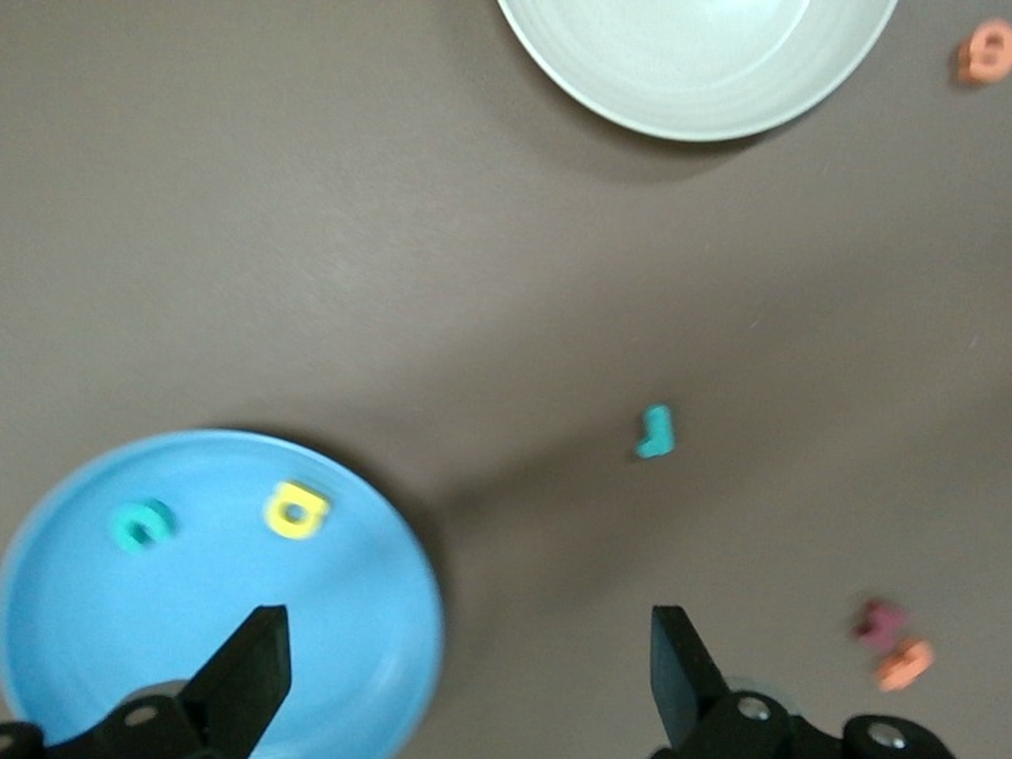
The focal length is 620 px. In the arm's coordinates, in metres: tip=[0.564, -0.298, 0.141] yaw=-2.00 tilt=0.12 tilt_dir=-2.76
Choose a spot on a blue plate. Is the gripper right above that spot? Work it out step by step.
Blue plate: at (103, 620)
Going straight down, the gripper lands at: (464, 461)
Error right in the picture ≈ -0.177 m
Error up in the picture ≈ -0.068 m
Picture right, in the arm's axes = (cos(yaw), sin(yaw)) = (cos(-2.00), sin(-2.00)) = (-0.416, -0.909)
Picture up, in the arm's axes = (-sin(yaw), cos(yaw)) = (0.909, -0.416)
Move = error right × picture right + error up × picture up = -0.177 × (-0.416, -0.909) + (-0.068) × (0.909, -0.416) = (0.012, 0.189) m
New position = tip + move = (0.564, -0.298) + (0.012, 0.189) = (0.576, -0.109) m
Distance to move = √(0.012² + 0.189²) = 0.189 m
Lined up (within 0.02 m)? 0.189 ≥ 0.02, so no
